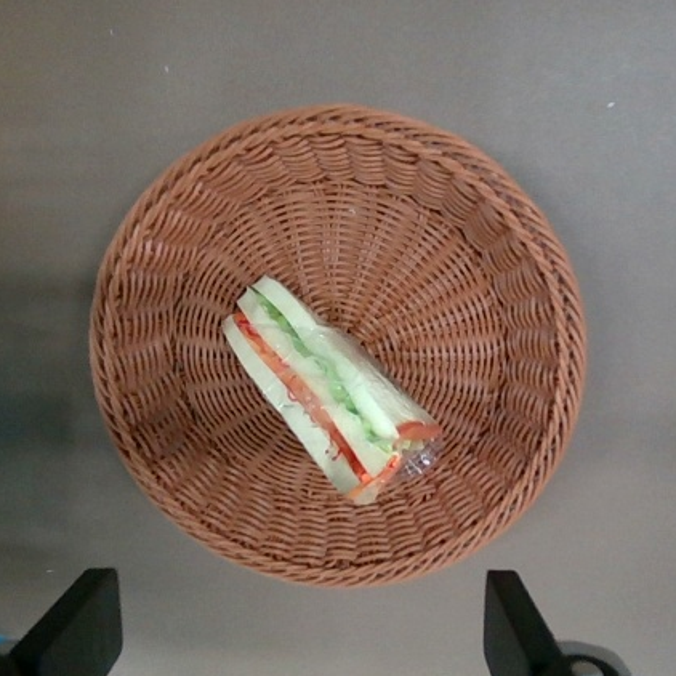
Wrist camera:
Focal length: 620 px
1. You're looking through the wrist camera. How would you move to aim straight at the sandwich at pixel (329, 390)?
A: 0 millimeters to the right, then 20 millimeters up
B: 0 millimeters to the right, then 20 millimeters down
A: 0 millimeters to the right, then 20 millimeters up
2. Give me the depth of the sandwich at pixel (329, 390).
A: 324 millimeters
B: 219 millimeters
A: 324 millimeters
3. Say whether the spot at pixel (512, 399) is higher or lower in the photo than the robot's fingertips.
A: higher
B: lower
A: higher
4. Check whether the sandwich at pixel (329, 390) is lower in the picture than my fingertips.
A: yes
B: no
B: no
